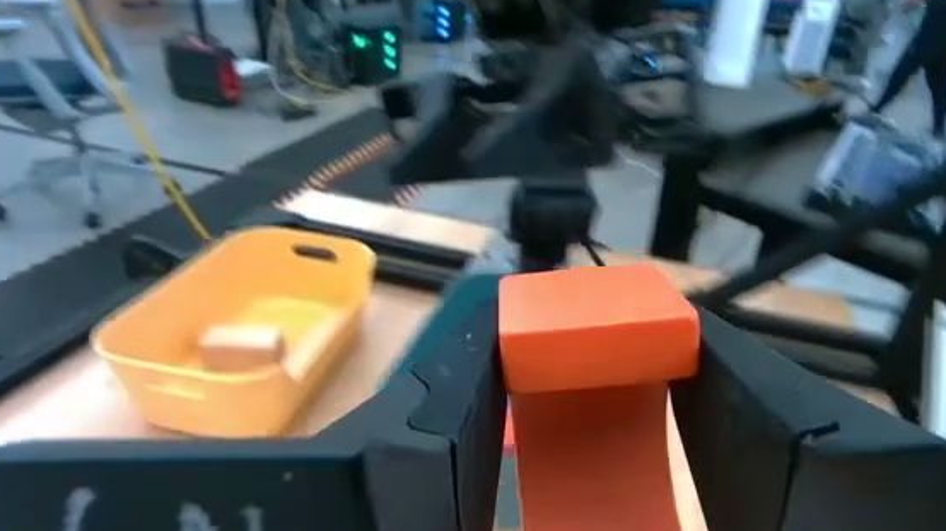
depth to the red-orange notched block located at x=600, y=325: 8 centimeters.
gripper opening for the red-orange notched block located at x=600, y=325: 3 centimeters.
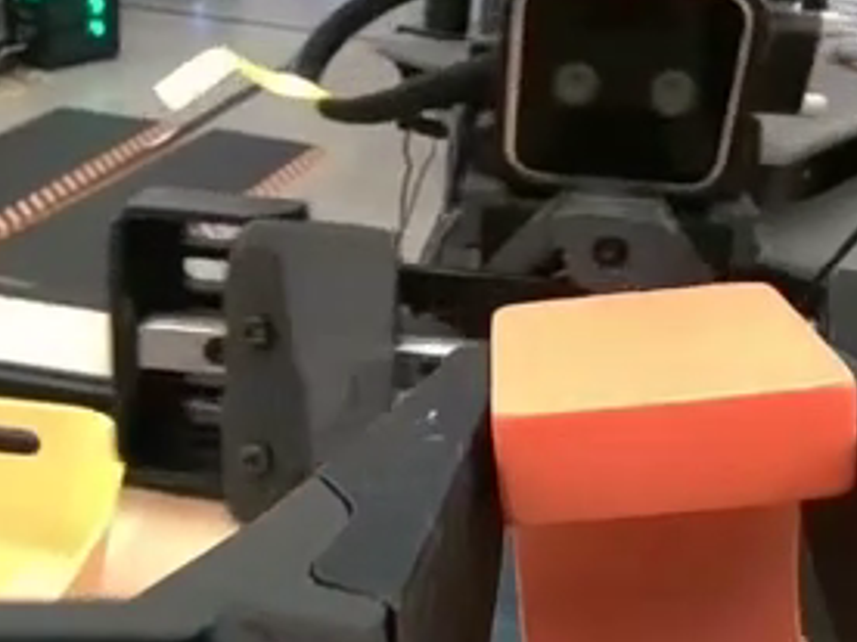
depth to the red-orange notched block located at x=675, y=395: 8 centimeters.
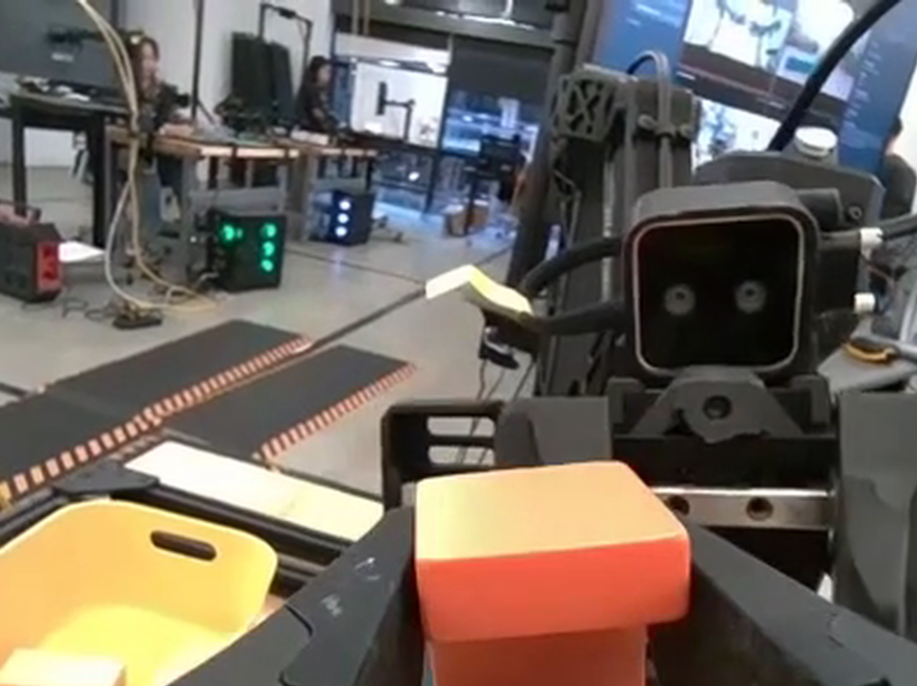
depth to the red-orange notched block located at x=552, y=545: 8 centimeters.
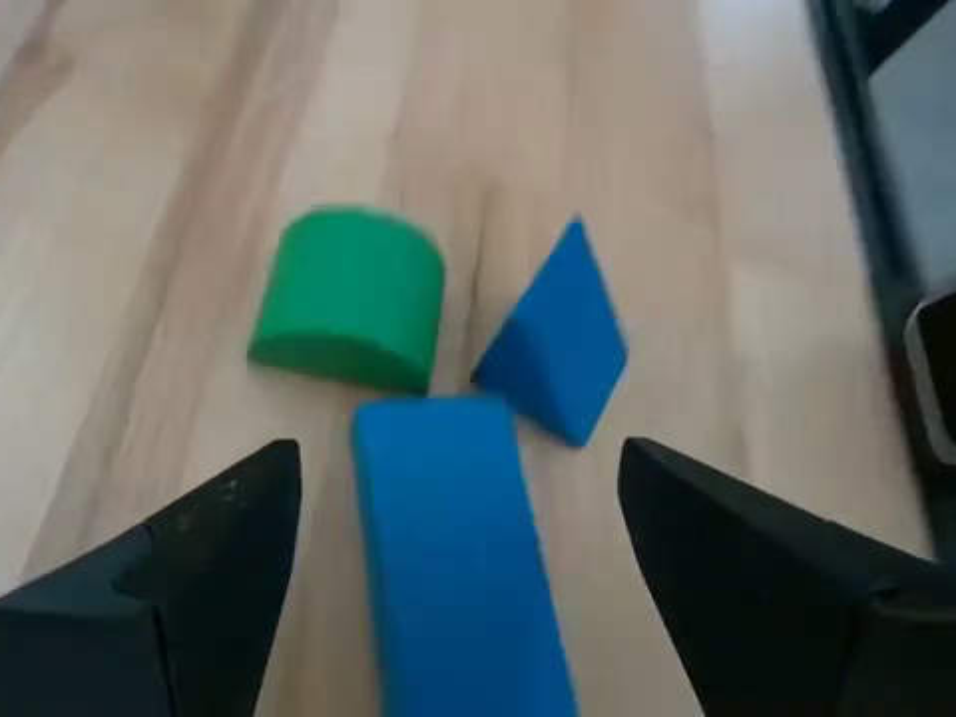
depth to the green block located at x=353, y=301: 12 centimeters.
